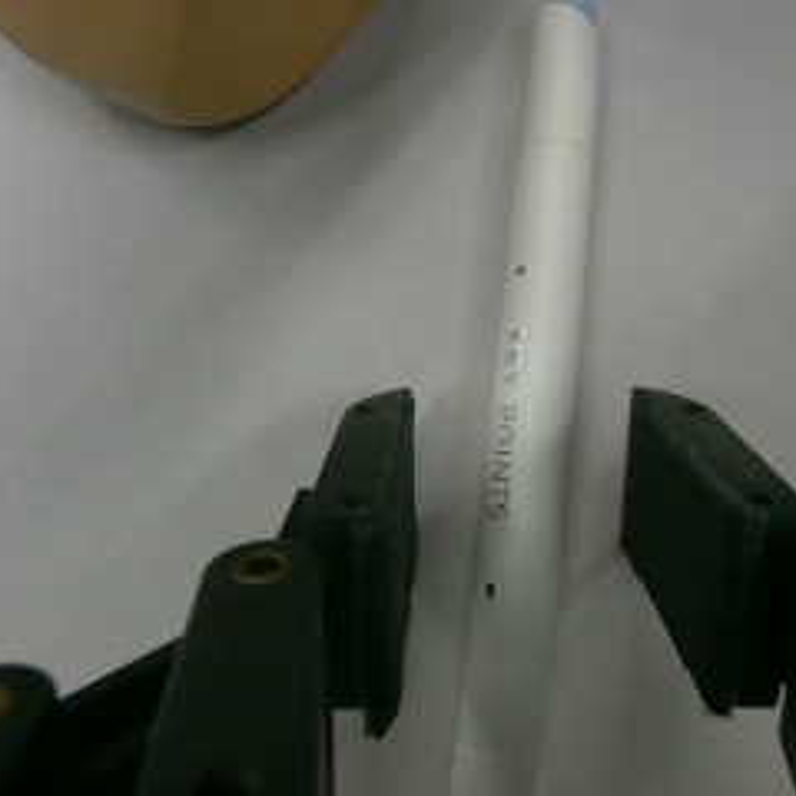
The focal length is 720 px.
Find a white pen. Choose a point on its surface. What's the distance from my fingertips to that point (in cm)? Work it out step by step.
Where the fingertips would meet: pixel (529, 439), depth ≈ 11.2 cm
White pen: pixel (502, 734), depth ≈ 9.6 cm
Ahead = object depth − fingertip depth = 9.6 − 11.2 = -1.6 cm
Right of the fingertips ≈ -0.5 cm
Down from the fingertips ≈ 3.9 cm
Straight-line distance = √(ahead² + right² + down²) = √((-1.6)² + (-0.5)² + 3.9²) = 4.2 cm
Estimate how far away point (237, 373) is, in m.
0.117
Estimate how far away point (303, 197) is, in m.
0.124
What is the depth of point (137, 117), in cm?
12.7
